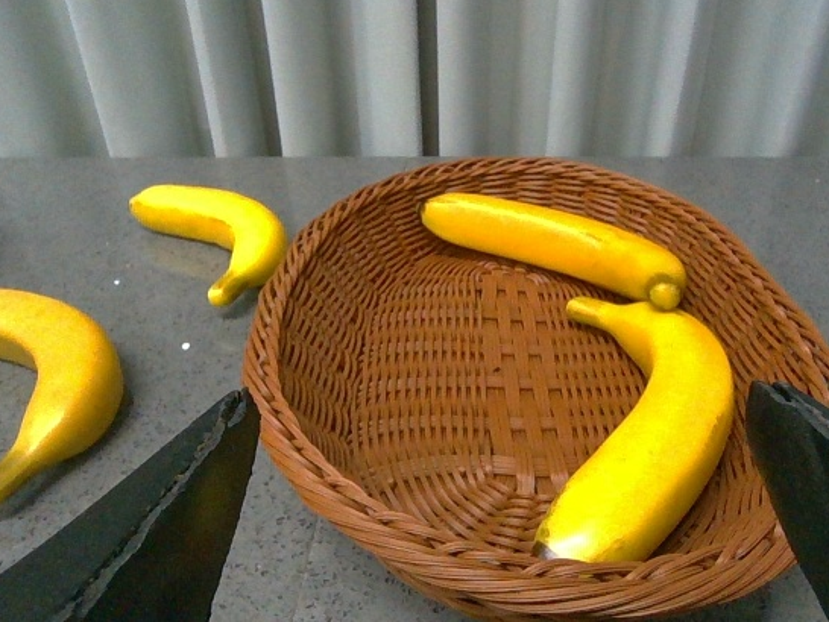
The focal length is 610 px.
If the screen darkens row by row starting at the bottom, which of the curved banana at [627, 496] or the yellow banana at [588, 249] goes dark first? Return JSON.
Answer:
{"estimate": "the curved banana"}
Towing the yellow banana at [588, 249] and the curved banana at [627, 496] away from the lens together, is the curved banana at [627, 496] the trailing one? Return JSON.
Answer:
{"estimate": "yes"}
